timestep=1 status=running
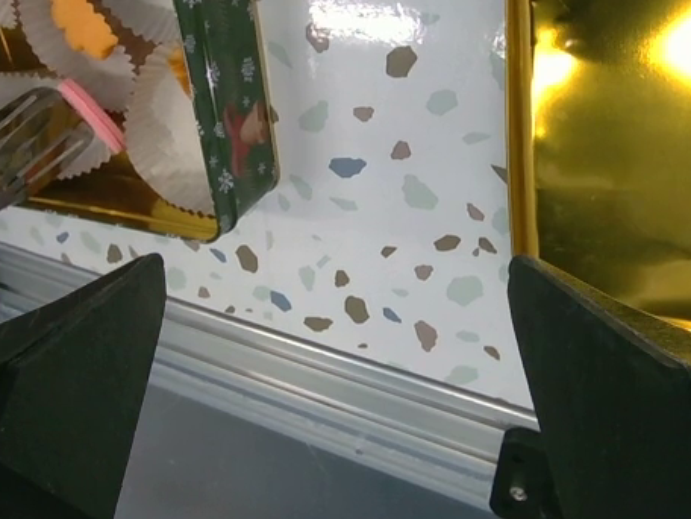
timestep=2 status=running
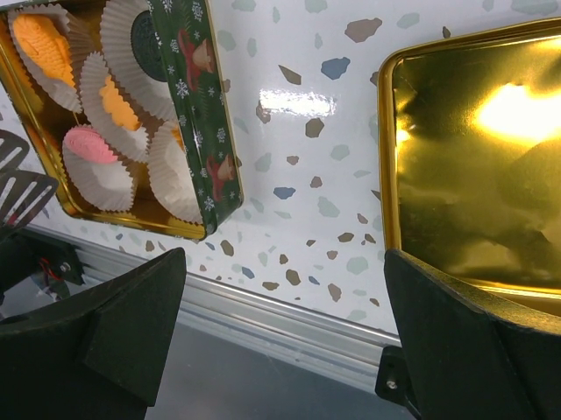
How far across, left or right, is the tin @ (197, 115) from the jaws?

5.9 centimetres to the left

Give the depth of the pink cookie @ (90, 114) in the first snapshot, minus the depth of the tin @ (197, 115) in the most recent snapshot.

7.2 centimetres

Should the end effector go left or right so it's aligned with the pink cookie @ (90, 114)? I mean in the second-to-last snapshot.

Left

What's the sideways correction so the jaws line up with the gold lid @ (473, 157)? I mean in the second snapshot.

11.3 centimetres to the right

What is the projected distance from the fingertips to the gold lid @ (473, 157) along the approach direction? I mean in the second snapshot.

7.6 centimetres

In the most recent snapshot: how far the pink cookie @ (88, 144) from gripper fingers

24.2 centimetres

